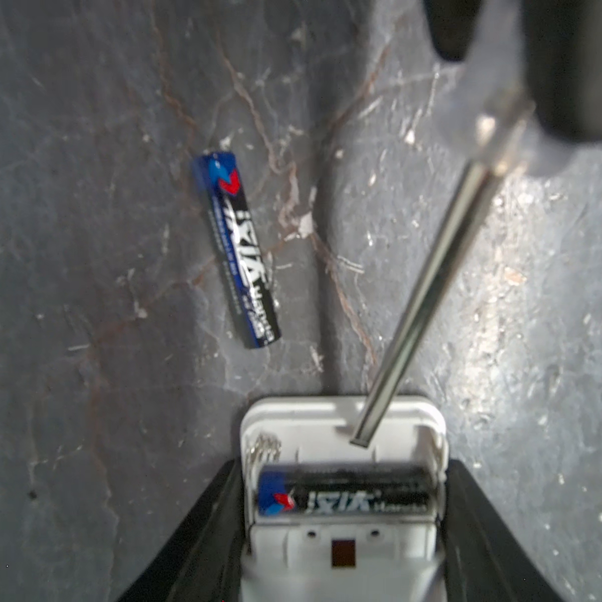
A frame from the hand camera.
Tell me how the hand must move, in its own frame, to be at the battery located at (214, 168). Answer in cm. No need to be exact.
3 left, 8 up, 1 forward
